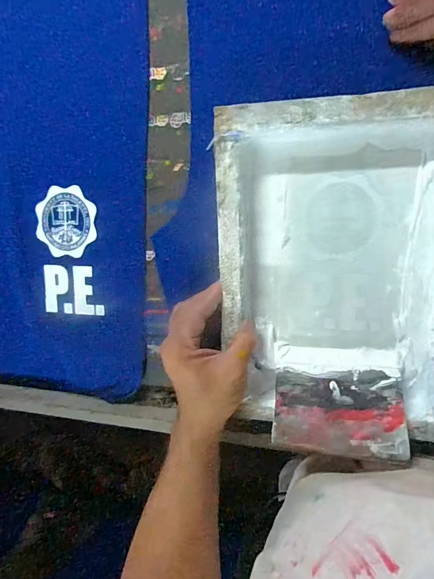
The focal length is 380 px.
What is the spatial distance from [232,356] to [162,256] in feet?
0.546

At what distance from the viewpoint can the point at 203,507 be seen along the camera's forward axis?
0.378m

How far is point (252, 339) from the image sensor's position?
0.400m

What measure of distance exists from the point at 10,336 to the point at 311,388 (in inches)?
18.14

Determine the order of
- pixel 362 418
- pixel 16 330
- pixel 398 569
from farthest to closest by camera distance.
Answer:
pixel 16 330, pixel 362 418, pixel 398 569

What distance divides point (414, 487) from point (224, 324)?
0.234m

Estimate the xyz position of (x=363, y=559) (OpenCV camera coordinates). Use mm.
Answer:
(118, 218, 296)

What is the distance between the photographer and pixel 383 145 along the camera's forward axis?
15.17 inches

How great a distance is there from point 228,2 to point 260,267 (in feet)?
0.962

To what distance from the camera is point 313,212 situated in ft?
1.372

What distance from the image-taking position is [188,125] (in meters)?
0.457

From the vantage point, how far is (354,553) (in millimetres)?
302

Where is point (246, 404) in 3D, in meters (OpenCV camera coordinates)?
(0.033, 0.129, 0.422)

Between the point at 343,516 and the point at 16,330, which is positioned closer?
the point at 343,516

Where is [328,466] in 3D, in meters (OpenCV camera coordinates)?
(0.123, 0.194, 0.407)

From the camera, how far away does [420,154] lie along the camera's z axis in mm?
380

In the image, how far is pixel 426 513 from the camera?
0.974 feet

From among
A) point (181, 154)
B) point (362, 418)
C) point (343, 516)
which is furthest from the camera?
point (181, 154)

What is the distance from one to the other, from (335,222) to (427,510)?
0.916ft

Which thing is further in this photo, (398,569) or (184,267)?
(184,267)

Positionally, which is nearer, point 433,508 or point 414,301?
point 433,508

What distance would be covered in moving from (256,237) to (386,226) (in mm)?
136

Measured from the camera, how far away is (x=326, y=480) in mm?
382
